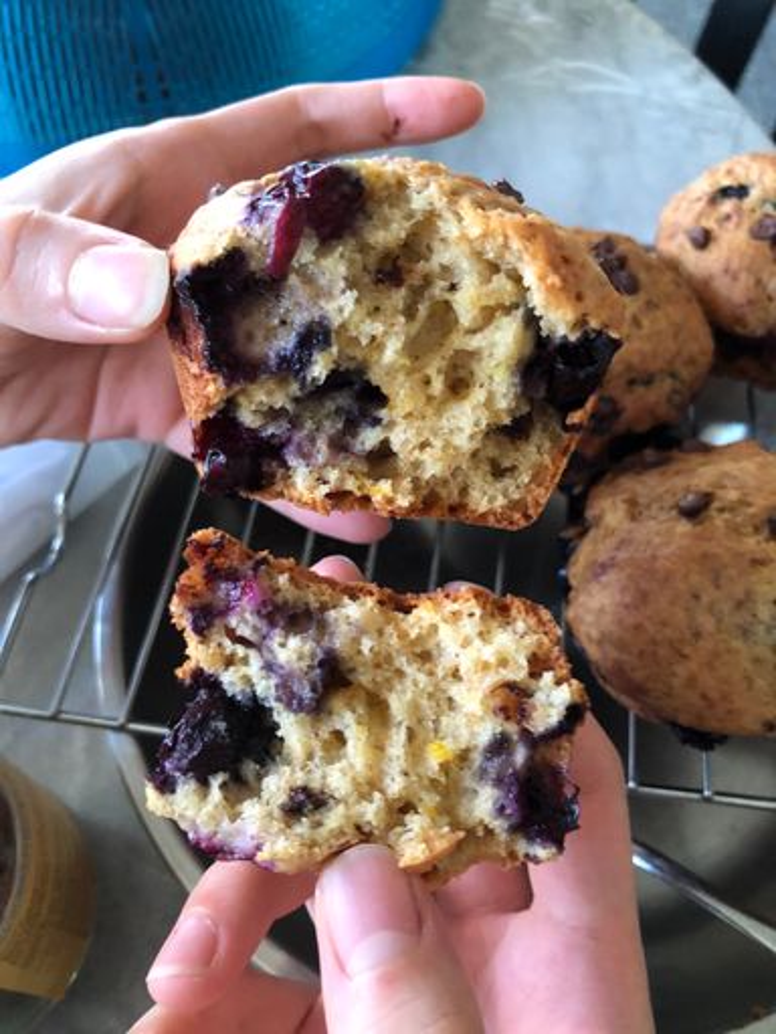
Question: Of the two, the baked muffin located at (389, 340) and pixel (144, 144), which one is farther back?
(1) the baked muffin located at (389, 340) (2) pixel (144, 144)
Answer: (2)

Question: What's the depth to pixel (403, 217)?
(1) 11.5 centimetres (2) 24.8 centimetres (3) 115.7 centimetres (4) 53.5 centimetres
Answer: (2)

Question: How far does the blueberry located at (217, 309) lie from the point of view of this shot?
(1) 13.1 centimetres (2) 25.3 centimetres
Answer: (2)

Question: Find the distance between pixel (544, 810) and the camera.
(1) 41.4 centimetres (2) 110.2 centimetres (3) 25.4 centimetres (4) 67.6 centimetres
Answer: (3)

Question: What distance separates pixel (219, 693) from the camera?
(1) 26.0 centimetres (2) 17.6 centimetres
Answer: (1)

